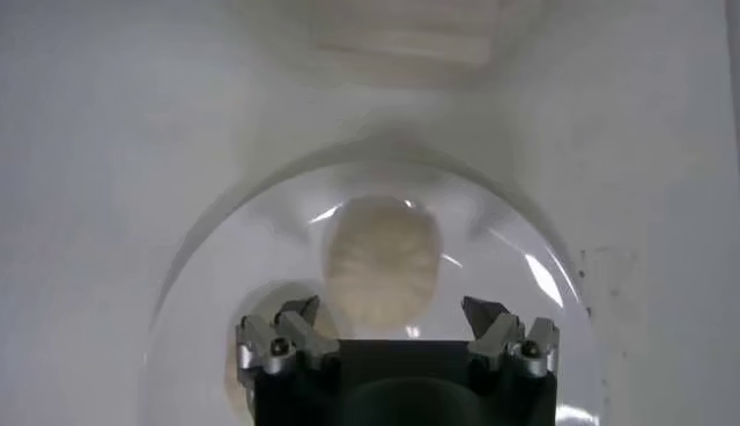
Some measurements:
1. What would you say the width of the baozi is? No need to be exact.
about 8cm
2. From where this photo was taken, how far away is the baozi? No need to be exact.
about 27cm
